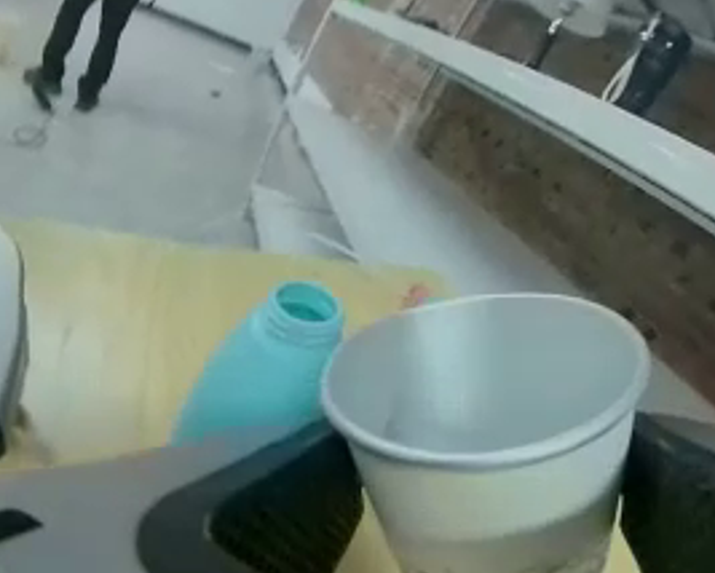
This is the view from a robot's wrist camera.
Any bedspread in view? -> no
